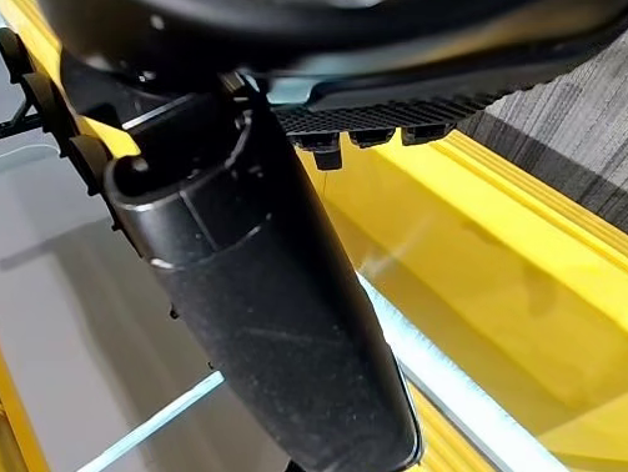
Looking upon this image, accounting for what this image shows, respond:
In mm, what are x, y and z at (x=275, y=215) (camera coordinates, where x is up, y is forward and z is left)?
(3, 60, 6)

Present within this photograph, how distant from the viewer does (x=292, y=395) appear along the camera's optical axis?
0.239 ft

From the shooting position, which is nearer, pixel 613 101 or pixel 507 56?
pixel 507 56

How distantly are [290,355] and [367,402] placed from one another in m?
0.021

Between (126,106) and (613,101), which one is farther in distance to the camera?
(613,101)

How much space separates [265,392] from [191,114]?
0.167ft

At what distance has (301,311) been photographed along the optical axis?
0.215 feet

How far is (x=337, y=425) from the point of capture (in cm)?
7.8

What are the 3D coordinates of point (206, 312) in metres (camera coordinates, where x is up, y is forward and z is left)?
(-0.013, 0.064, 0.018)

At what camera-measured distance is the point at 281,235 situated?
0.061 meters

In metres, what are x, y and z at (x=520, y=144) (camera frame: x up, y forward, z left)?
(0.175, 0.708, -0.391)

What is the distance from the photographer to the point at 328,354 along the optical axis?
0.230ft

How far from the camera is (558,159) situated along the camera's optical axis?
2.183ft

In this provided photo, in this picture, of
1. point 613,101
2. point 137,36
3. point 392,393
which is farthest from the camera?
point 613,101

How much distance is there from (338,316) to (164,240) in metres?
0.033

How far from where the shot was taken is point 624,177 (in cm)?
59.7

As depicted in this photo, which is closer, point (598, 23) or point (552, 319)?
point (598, 23)

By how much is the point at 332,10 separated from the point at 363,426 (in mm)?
76

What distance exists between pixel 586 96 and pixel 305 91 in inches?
27.84

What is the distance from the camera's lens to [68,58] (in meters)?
0.054

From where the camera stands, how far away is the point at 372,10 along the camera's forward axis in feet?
0.155

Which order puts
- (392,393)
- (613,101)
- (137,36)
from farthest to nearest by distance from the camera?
(613,101) > (392,393) > (137,36)
